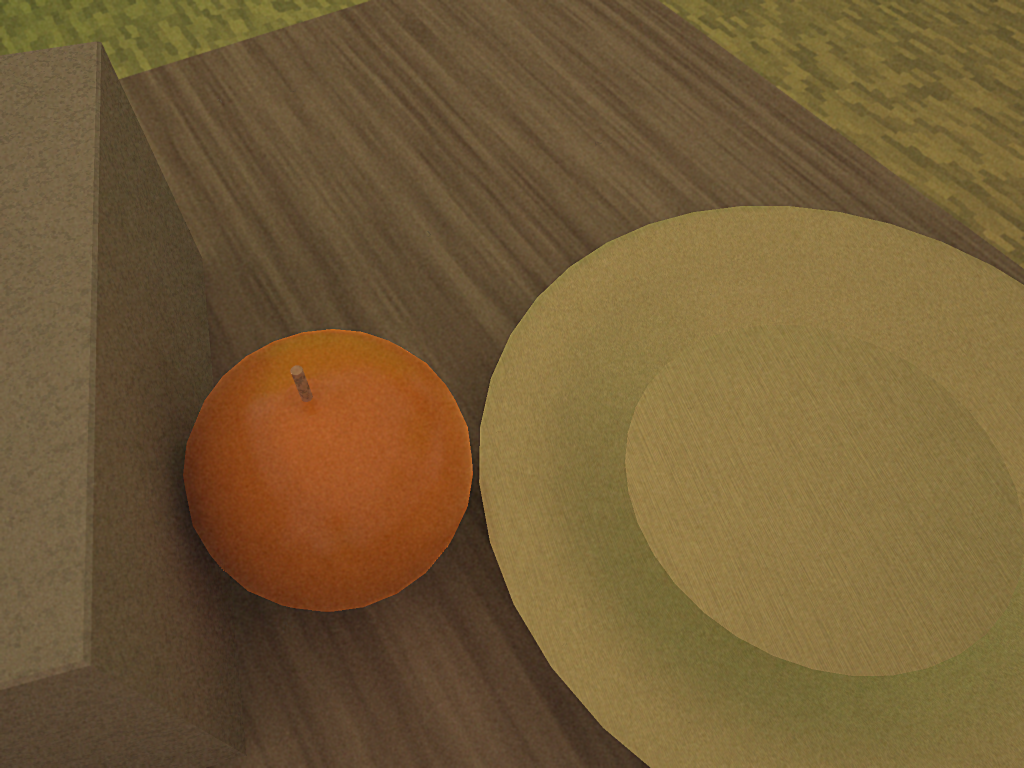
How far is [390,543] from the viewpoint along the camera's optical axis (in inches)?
6.56

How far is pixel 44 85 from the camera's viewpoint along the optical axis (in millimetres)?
194

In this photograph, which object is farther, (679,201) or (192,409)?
(679,201)

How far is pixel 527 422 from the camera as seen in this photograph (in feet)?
0.727

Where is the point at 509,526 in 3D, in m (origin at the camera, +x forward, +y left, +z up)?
(0.201, 0.001, -0.038)

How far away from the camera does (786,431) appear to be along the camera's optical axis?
23.3 centimetres

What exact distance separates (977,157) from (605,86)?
5.138ft

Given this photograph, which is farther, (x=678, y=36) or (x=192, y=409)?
(x=678, y=36)

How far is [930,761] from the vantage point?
174mm

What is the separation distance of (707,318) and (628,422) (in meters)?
0.050

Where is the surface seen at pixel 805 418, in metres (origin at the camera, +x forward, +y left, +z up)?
(0.236, -0.091, -0.011)

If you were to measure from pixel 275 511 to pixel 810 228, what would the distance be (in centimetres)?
20.4

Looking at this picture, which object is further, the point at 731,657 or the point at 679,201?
the point at 679,201

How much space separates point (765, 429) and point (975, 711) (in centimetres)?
8.9

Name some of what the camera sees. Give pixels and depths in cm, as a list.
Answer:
- plate (771, 492): 22.1 cm

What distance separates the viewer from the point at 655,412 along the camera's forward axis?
0.775 feet

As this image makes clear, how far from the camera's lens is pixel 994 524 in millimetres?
216

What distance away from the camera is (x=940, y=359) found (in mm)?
246
